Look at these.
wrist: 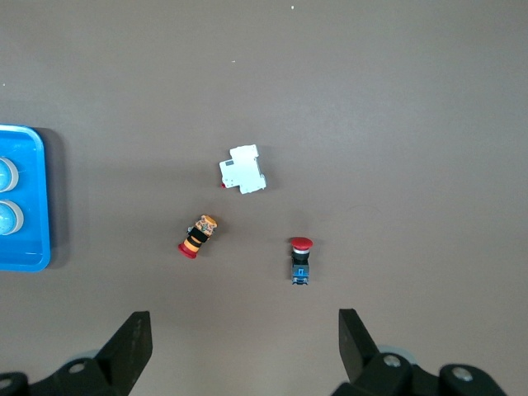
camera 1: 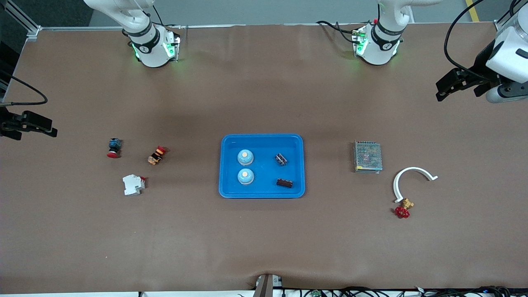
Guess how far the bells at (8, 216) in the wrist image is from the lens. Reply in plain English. The camera sees the bells at (8, 216) in the wrist image at a depth of 562 mm.
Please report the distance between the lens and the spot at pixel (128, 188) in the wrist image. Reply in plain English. The distance from the camera to the spot at pixel (128, 188) in the wrist image comes out to 577 mm.
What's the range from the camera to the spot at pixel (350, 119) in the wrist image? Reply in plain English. Relative to the camera, the spot at pixel (350, 119) in the wrist image sits at a depth of 541 mm.
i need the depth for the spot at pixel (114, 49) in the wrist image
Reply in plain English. Measured from the camera, the spot at pixel (114, 49) in the wrist image is 535 mm away.
